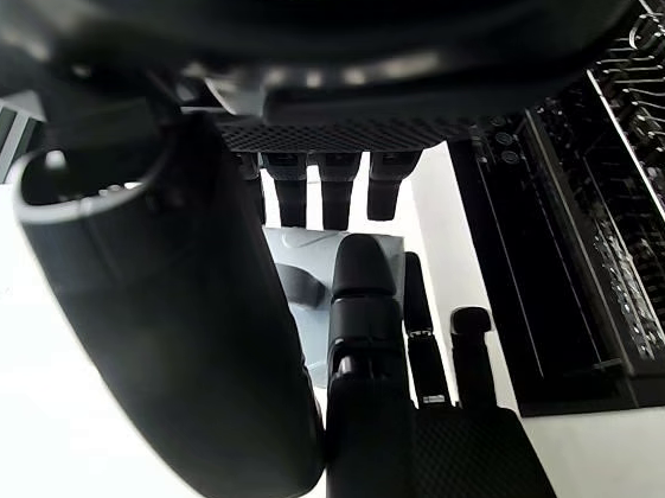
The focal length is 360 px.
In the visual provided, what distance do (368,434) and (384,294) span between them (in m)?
0.04

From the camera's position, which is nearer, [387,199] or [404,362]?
[404,362]

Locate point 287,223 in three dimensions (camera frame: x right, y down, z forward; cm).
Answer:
(-2.2, -1.2, 16.8)

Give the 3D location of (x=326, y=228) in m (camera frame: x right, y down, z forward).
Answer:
(-0.003, -0.010, 0.173)

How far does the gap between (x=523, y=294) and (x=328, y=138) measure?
0.929 ft

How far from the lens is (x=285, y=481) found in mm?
80

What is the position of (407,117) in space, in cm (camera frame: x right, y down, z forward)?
(1.3, -2.4, 6.4)

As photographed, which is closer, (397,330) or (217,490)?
(217,490)

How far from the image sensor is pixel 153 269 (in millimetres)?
49

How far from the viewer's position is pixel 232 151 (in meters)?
0.09

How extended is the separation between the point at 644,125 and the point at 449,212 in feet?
0.98

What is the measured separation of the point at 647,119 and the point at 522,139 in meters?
0.16

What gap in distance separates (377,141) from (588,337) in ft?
1.01

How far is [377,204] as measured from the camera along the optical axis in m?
0.16

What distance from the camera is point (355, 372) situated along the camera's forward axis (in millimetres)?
98

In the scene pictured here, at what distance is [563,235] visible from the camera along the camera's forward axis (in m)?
0.34

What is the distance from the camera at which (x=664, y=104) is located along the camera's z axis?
42.0cm

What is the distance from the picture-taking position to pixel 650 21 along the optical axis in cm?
47.0

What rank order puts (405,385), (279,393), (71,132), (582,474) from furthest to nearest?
(582,474) > (405,385) > (279,393) > (71,132)

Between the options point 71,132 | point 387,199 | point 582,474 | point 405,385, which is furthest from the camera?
point 582,474

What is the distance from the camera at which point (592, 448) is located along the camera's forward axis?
0.25m

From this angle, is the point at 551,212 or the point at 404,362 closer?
the point at 404,362

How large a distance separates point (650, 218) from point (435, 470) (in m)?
0.38
